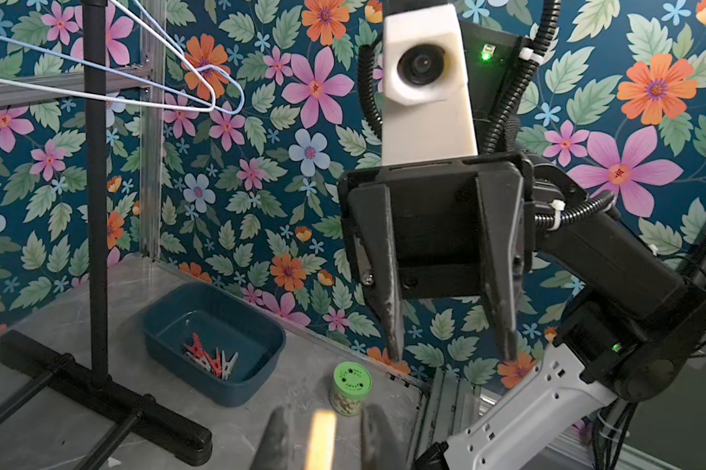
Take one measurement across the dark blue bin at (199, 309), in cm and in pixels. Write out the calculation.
Physical span ≈ 17.0 cm
Edge pixels: (182, 379), (235, 299)
Apparent span = √((235 - 182)² + (379 - 299)²) = 96 px
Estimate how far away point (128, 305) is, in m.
0.861
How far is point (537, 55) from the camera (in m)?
0.259
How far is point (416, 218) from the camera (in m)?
0.218
